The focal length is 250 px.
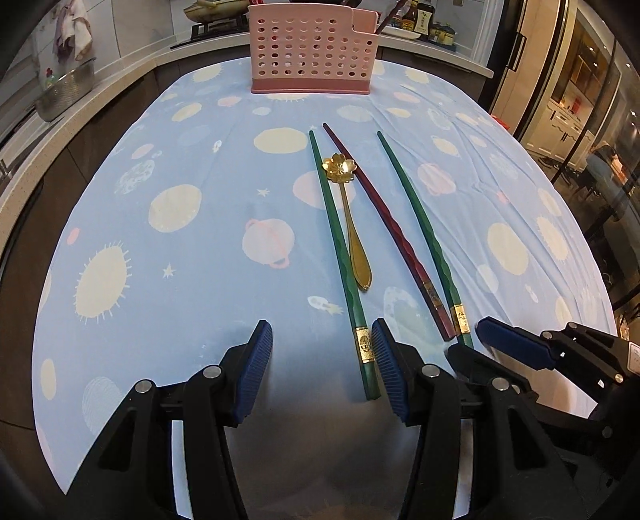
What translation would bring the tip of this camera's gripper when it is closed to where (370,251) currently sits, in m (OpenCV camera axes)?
(0.033, -0.040, 0.029)

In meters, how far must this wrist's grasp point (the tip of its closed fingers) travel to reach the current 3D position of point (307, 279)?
0.029

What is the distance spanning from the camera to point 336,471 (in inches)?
3.51

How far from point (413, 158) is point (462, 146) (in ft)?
0.339

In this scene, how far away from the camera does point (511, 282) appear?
15.4 cm

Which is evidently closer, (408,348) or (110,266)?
(408,348)

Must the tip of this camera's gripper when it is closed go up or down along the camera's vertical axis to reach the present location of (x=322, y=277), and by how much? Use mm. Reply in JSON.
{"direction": "up", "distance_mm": 24}

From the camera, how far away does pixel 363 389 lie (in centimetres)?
11.4

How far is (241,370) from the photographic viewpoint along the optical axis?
80mm

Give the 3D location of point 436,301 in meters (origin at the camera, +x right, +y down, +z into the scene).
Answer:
(0.071, 0.026, 0.139)

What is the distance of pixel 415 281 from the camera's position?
5.88 inches

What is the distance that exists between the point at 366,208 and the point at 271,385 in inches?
5.36

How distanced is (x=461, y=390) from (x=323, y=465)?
0.078 meters

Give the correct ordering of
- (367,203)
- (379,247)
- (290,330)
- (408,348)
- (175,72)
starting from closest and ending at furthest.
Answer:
(408,348) < (290,330) < (379,247) < (367,203) < (175,72)

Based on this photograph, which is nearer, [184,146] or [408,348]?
[408,348]

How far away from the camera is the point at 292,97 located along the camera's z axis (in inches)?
11.20

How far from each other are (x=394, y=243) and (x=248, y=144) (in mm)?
167

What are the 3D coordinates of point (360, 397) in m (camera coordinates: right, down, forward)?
(0.021, 0.071, 0.112)

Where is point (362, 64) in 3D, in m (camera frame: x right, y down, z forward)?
(0.062, -0.287, 0.276)

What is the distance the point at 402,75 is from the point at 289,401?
0.582 metres

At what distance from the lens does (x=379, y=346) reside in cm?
11.1

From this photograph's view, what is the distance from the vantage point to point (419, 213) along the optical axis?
0.586ft

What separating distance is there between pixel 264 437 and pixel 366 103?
376mm

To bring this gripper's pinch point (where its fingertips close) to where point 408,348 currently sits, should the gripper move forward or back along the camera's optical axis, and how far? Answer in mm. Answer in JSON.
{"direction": "back", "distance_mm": 38}

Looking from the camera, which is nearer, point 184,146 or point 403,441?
point 403,441

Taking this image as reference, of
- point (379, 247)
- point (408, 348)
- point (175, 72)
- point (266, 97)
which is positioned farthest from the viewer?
point (175, 72)

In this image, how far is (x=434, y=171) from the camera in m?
0.214
